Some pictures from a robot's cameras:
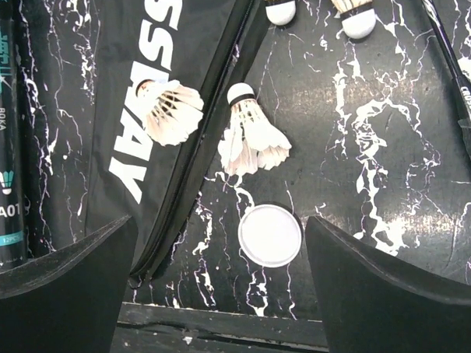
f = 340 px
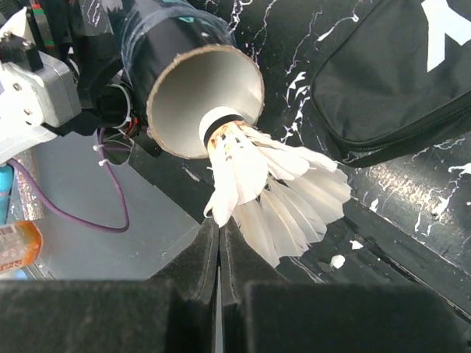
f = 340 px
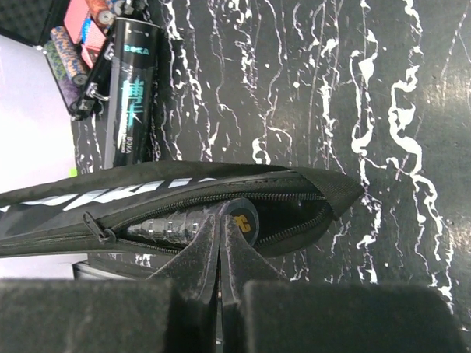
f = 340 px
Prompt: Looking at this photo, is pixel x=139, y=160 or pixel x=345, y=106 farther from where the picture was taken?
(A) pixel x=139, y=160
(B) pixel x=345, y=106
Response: A

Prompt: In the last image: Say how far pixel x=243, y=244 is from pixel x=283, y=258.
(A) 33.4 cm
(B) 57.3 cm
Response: A

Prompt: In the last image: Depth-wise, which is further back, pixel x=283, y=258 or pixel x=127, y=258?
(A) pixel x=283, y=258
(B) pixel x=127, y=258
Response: B

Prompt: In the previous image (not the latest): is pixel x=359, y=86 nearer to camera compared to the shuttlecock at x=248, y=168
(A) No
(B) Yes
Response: A

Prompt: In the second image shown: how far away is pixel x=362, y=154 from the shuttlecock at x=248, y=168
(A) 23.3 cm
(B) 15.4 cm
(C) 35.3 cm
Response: A

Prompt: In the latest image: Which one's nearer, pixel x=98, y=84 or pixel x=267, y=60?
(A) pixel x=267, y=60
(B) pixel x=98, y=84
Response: A

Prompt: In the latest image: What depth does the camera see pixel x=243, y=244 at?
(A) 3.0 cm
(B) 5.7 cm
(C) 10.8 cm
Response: C

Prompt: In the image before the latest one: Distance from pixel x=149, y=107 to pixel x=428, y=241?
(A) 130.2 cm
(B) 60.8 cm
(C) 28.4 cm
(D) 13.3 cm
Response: C

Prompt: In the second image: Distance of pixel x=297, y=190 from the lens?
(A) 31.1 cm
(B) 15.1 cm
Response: B

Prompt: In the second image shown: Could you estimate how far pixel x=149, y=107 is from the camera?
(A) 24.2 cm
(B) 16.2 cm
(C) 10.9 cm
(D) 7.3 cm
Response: B

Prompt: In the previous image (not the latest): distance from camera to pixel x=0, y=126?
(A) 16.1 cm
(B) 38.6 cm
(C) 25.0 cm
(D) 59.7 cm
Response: B

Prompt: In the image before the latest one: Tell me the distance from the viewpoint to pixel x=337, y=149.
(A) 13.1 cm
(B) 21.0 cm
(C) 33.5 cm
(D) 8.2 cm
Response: C

